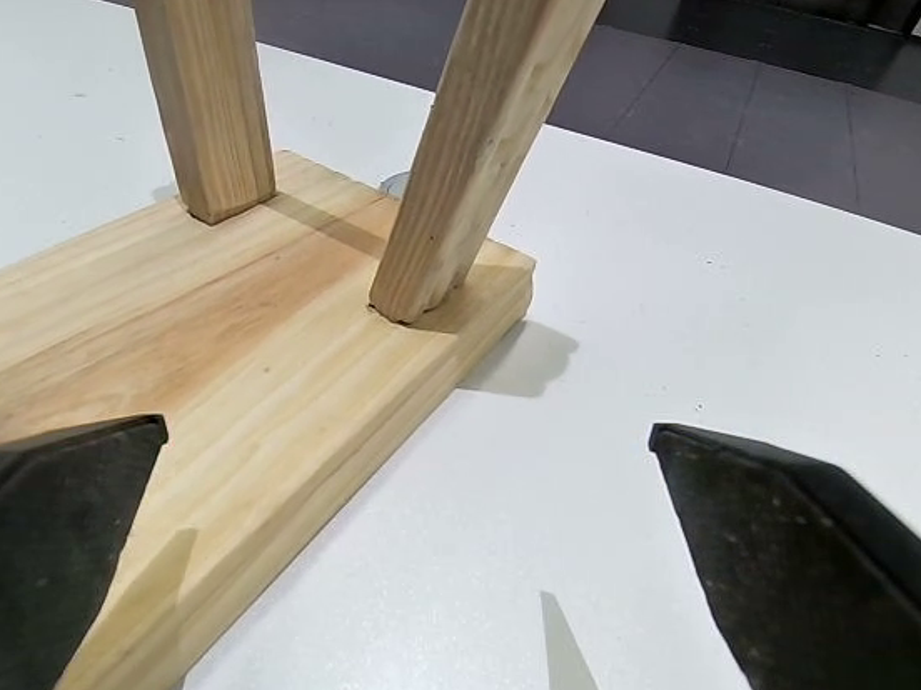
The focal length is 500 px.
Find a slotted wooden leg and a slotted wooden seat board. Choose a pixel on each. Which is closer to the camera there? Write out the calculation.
Slotted wooden leg: pixel (528, 19), depth ≈ 12.3 cm
Slotted wooden seat board: pixel (236, 327), depth ≈ 17.5 cm
Depths: 12.3 < 17.5
Closer: slotted wooden leg
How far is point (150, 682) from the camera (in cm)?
11.5
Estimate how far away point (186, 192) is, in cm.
21.5
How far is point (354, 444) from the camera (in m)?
0.148
